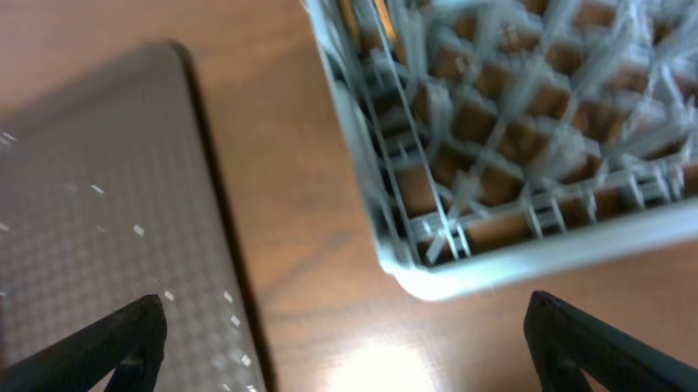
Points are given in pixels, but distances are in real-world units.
how far between the spot at (x=394, y=330) and the spot at (x=581, y=217) Answer: 16.2 cm
When you look at this photo, can you tell me which of the two, the spot at (x=418, y=163) or the spot at (x=97, y=185), is positioned farther away from the camera that took it? Answer: the spot at (x=97, y=185)
please estimate depth for the spot at (x=445, y=305) Answer: 27.4 cm
depth from camera for the spot at (x=581, y=217) Answer: 25.0 cm
